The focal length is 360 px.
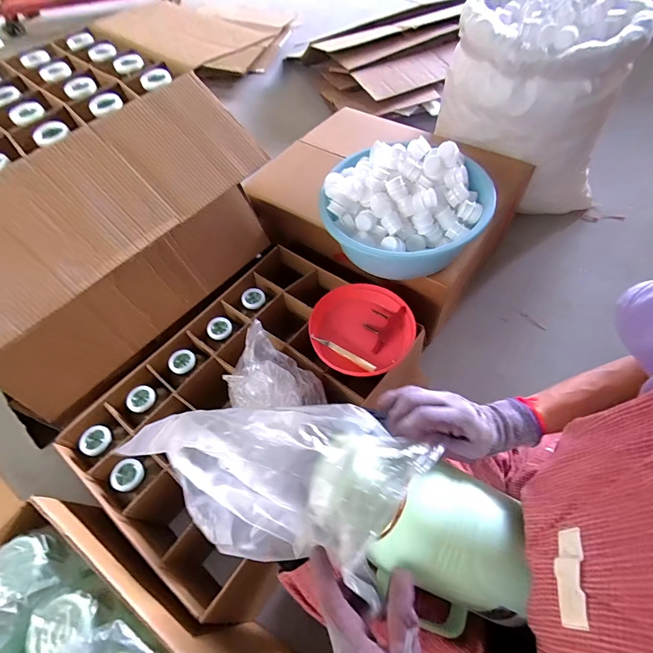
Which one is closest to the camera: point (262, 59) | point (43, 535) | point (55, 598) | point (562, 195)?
point (55, 598)

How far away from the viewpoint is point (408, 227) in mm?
776

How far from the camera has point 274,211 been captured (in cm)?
100.6

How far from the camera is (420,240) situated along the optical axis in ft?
2.61

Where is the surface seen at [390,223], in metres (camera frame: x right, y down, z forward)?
(0.136, -0.220, 0.764)

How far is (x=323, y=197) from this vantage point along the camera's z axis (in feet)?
2.62

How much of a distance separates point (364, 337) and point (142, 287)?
0.52 m

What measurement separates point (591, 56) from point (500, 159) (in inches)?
12.38

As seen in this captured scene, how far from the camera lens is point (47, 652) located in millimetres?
497

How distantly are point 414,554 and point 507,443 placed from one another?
15.2cm

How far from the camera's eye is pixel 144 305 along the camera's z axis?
2.709 feet

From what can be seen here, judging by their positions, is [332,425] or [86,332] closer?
[332,425]

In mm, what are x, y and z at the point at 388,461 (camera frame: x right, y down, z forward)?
(56, 122, 324)

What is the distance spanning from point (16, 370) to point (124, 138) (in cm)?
50.0

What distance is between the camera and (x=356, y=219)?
0.78 meters

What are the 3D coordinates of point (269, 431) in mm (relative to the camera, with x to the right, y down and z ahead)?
(-55, 102, 347)

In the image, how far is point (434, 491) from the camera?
1.115 ft

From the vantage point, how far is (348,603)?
1.013 ft

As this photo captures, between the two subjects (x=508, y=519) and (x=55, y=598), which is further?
(x=55, y=598)

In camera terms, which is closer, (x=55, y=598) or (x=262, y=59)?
(x=55, y=598)

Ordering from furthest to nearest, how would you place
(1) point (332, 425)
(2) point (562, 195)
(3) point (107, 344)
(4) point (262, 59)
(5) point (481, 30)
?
(4) point (262, 59), (2) point (562, 195), (5) point (481, 30), (3) point (107, 344), (1) point (332, 425)

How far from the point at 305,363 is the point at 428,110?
1.82m

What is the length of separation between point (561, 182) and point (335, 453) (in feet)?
4.52
